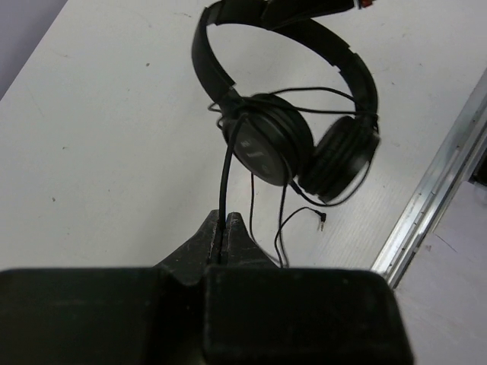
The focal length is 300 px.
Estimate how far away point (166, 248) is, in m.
0.475
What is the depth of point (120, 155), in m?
0.506
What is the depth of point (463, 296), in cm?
40.9
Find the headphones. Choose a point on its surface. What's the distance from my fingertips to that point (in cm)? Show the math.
Where the fingertips would meet: at (226, 219), depth ≈ 14.9 cm
Headphones: at (275, 144), depth ≈ 19.8 cm
Forward = object depth - fingertip depth = 19.8 - 14.9 = 4.9 cm
Right of the fingertips ≈ 3.0 cm
Down from the fingertips ≈ -4.4 cm
Straight-line distance = sqrt(forward^2 + right^2 + down^2) = sqrt(4.9^2 + 3.0^2 + (-4.4)^2) = 7.2 cm
